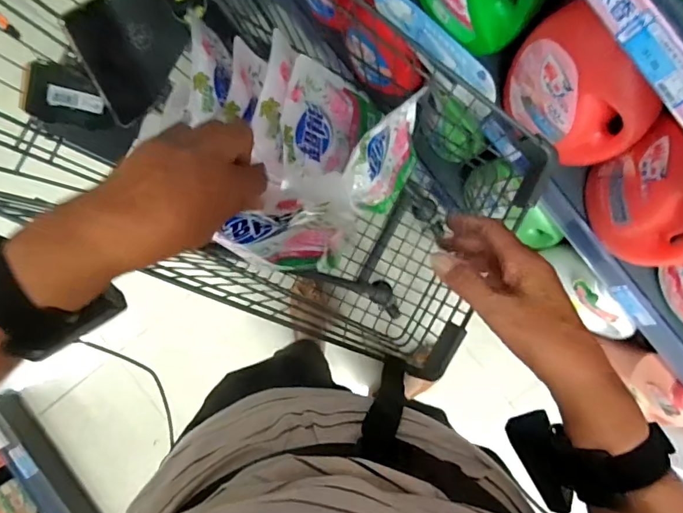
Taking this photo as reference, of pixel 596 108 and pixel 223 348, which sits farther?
pixel 223 348

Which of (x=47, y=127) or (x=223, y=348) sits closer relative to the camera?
(x=47, y=127)

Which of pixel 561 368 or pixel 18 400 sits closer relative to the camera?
pixel 561 368

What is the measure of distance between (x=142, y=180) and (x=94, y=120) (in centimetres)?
47.5

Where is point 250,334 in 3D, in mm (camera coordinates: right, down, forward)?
(-261, 224, 1320)

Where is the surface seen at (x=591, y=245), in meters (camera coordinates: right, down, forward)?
(0.409, -0.018, 0.756)

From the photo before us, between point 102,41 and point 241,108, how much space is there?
0.219 metres

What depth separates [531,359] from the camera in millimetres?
325

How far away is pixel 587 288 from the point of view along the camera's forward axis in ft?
2.791

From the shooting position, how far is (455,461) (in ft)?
1.076

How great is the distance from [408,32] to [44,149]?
59.0 centimetres

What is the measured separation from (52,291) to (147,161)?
0.097m

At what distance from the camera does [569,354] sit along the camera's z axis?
1.035 ft

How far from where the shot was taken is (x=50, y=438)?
4.211 feet

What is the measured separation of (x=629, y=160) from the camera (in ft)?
2.083

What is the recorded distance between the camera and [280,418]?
35.5cm

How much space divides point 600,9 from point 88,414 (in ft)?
4.861

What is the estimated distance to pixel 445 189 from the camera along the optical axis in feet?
3.970

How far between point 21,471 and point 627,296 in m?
1.403

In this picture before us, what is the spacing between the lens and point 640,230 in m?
0.642

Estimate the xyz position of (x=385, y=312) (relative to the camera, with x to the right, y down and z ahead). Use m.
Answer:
(0.082, 0.104, 0.851)

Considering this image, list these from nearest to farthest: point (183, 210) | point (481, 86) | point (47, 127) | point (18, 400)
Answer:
point (183, 210) < point (47, 127) < point (481, 86) < point (18, 400)

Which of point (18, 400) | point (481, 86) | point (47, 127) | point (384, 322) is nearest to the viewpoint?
point (47, 127)
